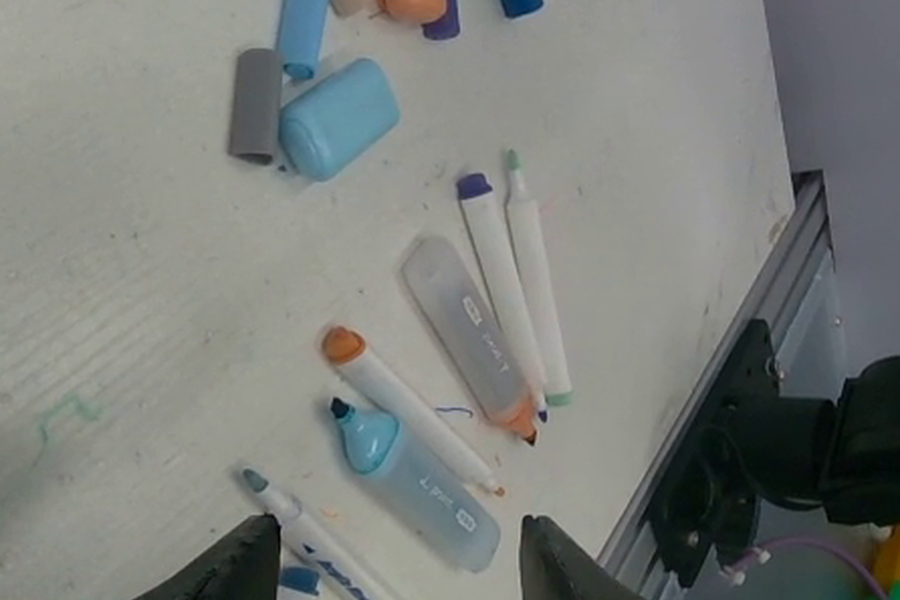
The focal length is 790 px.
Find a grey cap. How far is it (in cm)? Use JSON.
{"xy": [257, 93], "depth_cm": 22.1}
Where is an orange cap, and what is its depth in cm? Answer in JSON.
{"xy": [342, 344], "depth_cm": 25.1}
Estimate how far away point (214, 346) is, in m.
0.223
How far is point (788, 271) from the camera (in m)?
0.617
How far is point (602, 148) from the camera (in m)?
0.388
